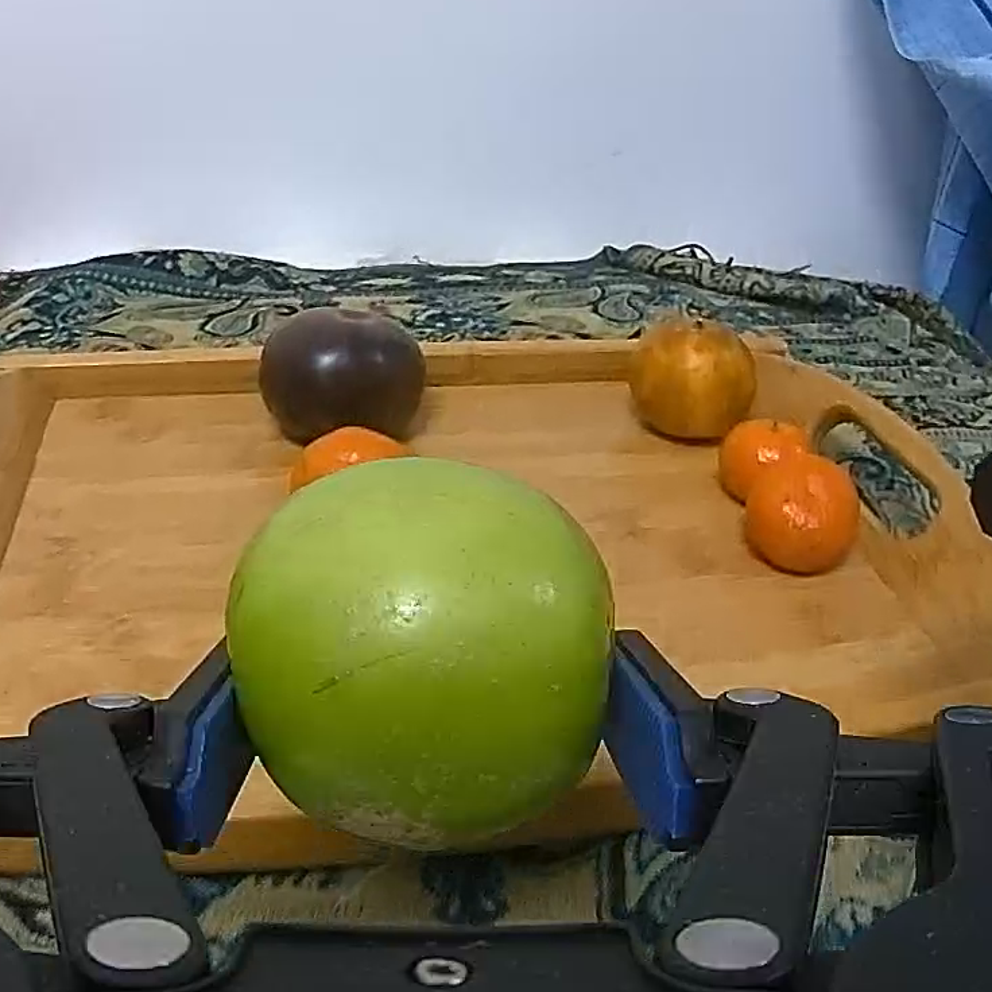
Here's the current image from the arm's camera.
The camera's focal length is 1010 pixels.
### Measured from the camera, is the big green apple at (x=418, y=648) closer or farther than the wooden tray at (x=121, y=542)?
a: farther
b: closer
b

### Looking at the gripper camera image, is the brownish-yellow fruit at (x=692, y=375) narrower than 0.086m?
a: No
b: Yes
b

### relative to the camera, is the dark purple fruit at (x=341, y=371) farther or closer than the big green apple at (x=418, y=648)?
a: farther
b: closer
a

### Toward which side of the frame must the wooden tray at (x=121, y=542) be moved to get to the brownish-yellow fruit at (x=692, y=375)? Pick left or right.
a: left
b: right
b

